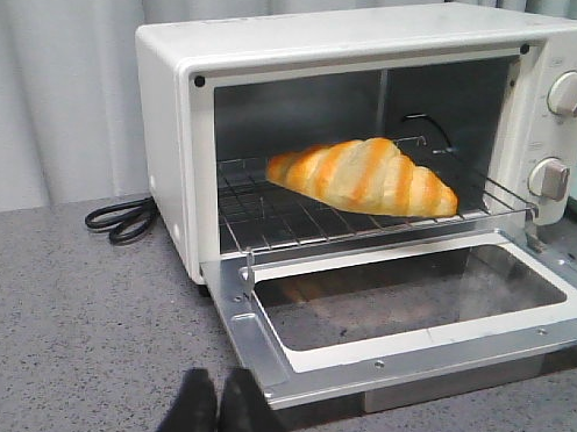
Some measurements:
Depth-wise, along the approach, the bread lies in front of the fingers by 33.2 centimetres.
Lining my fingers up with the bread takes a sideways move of 11.0 centimetres to the right.
